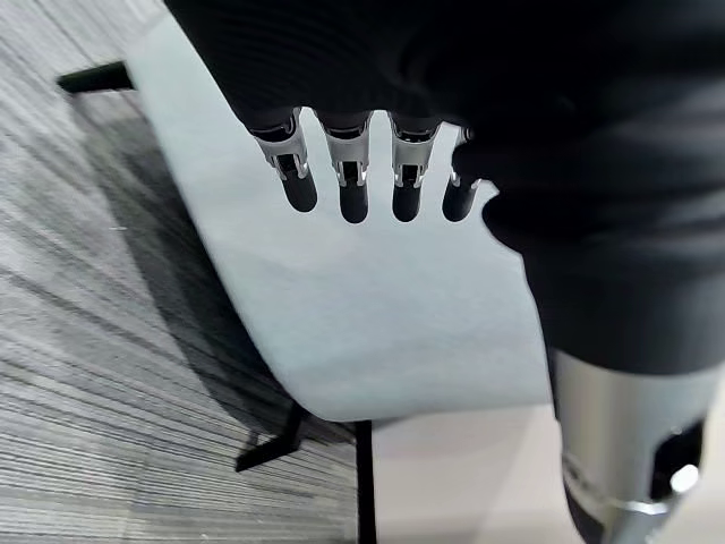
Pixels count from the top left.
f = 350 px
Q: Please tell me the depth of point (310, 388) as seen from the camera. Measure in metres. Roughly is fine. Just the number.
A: 0.49
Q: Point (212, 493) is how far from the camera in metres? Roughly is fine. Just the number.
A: 0.58
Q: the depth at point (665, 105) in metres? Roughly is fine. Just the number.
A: 0.04
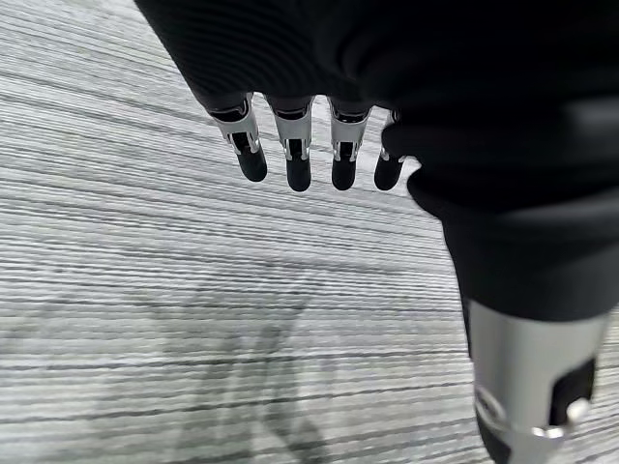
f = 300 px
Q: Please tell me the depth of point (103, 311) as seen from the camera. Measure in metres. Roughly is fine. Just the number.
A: 0.21
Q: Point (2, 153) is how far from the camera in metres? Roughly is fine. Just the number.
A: 0.25
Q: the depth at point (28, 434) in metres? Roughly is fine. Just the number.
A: 0.16
